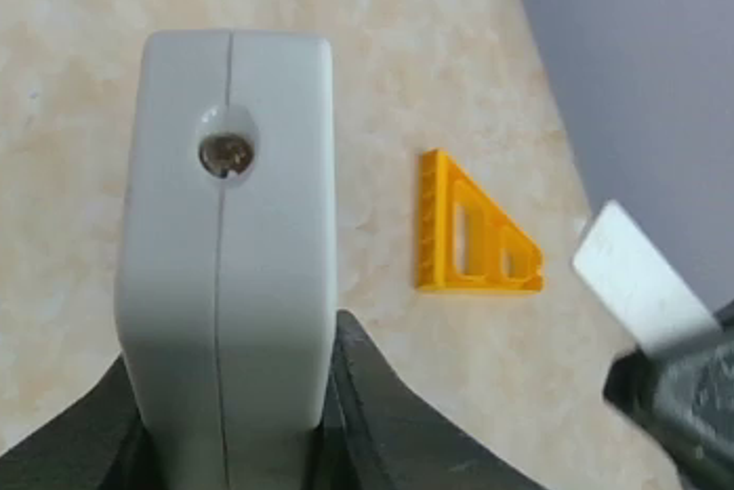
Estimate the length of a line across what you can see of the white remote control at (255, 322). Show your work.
Actual size ≈ 2.0 cm
Edge pixels: (115, 316), (336, 327)
Apparent size = √((336 − 115)² + (327 − 316)²) = 221 px
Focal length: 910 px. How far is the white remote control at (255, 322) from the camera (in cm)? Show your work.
Distance = focal length × actual size / apparent size = 910 × 2.0 / 221 = 8.2 cm
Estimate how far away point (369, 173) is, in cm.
56.9
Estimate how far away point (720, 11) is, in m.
0.716
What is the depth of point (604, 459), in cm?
68.4
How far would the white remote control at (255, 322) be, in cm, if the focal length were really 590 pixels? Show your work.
Distance = focal length × actual size / apparent size = 590 × 2.0 / 221 = 5.3 cm
